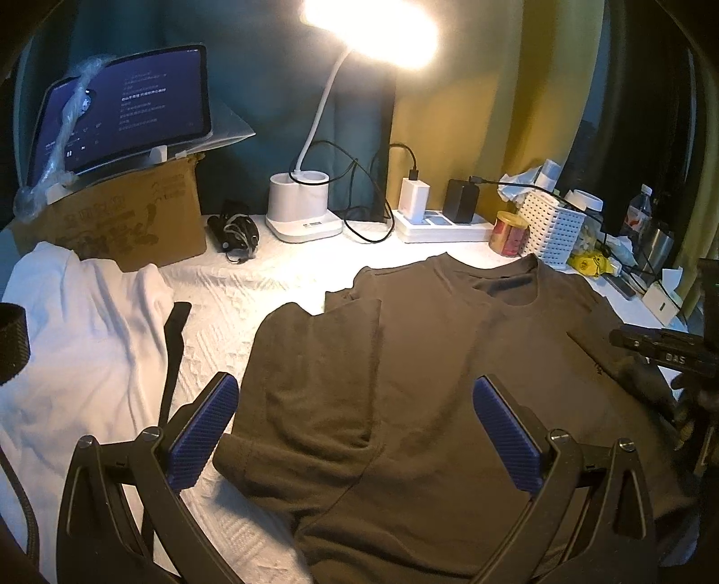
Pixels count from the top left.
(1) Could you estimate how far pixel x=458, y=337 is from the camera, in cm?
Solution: around 25.0 cm
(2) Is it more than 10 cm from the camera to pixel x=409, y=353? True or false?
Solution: true
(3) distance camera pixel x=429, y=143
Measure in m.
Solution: around 0.365 m
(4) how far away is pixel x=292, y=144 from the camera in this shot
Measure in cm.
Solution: around 34.5 cm
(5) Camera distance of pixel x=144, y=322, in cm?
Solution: around 18.3 cm
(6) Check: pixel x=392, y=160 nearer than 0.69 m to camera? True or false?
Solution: true
